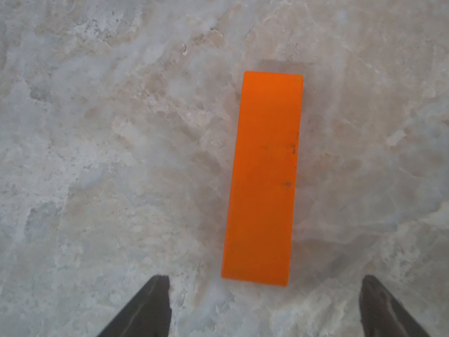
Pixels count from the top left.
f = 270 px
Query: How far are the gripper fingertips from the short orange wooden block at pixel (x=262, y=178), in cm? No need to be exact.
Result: 4 cm in a straight line.
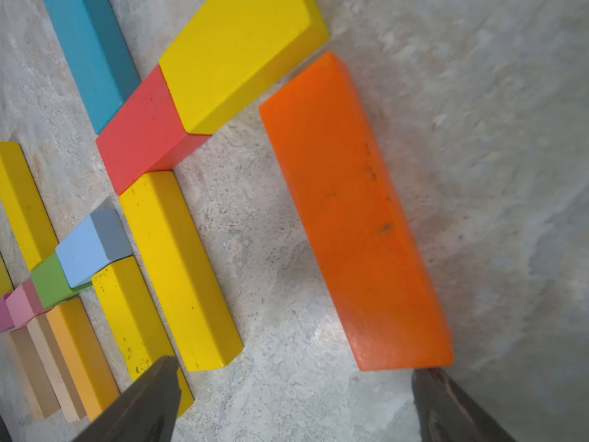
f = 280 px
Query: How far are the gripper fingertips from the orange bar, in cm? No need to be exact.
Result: 5 cm in a straight line.
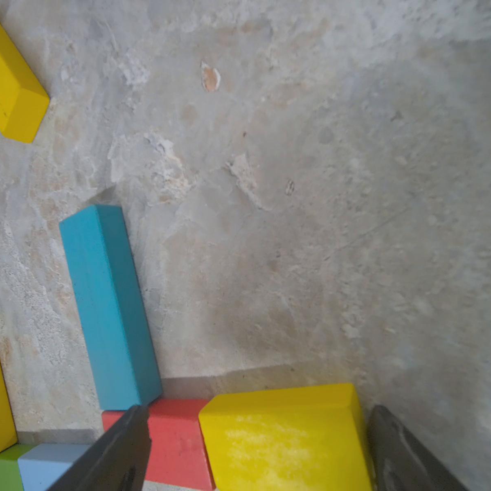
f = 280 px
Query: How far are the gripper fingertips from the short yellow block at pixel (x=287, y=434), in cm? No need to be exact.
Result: 1 cm in a straight line.
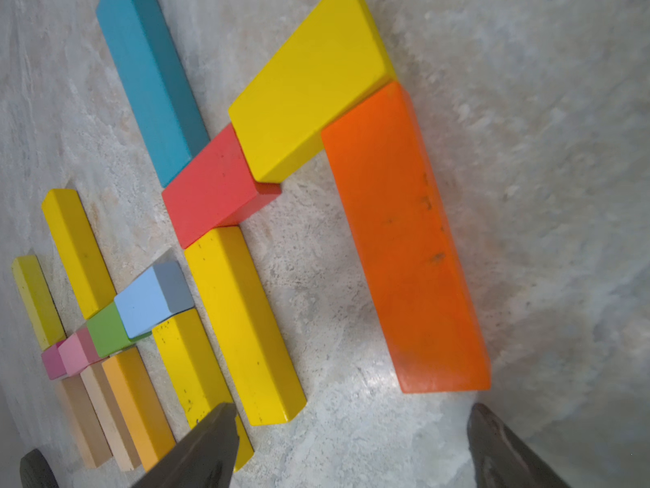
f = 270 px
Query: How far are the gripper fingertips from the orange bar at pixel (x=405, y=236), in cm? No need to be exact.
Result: 6 cm in a straight line.
